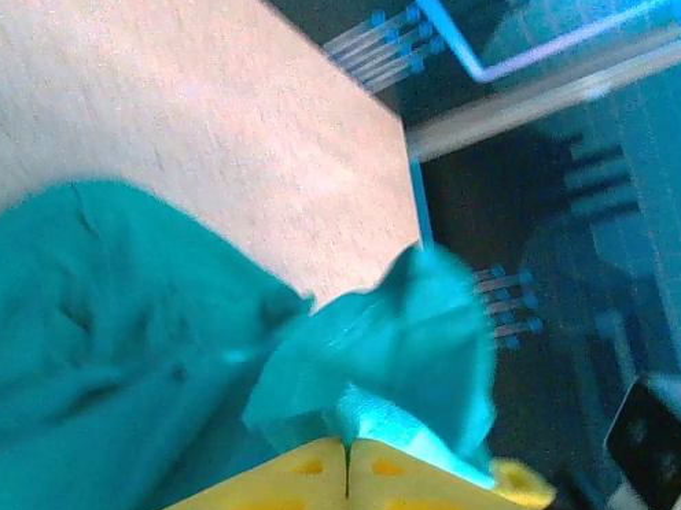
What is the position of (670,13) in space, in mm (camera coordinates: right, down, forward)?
(439, -322, 714)

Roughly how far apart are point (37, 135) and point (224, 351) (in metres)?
0.19

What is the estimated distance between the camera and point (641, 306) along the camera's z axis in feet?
2.32

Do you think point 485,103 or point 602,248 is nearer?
point 602,248

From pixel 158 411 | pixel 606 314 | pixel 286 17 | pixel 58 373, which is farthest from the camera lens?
pixel 606 314

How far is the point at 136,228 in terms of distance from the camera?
359 mm

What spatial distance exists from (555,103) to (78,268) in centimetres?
74.1

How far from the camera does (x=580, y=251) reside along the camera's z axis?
2.512 ft

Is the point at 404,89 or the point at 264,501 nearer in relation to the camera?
the point at 264,501

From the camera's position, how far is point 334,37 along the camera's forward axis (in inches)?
27.21

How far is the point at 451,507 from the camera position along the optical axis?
69 millimetres

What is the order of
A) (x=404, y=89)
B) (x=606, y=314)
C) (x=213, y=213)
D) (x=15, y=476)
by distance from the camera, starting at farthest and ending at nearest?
(x=404, y=89) > (x=606, y=314) > (x=213, y=213) > (x=15, y=476)

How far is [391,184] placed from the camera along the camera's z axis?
0.79 meters

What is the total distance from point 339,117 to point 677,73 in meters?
0.48

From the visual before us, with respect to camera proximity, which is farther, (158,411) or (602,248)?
(602,248)

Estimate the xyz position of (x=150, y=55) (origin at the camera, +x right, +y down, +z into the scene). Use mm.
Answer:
(-156, -163, 440)

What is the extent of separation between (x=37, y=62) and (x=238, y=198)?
18.7 centimetres

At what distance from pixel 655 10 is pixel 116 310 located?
2.497 ft

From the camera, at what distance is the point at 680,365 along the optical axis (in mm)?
667

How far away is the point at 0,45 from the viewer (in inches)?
13.05

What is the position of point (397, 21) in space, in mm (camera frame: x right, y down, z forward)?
(71, -293, 677)

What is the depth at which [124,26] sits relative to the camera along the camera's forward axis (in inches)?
16.70

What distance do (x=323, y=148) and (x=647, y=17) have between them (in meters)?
0.48
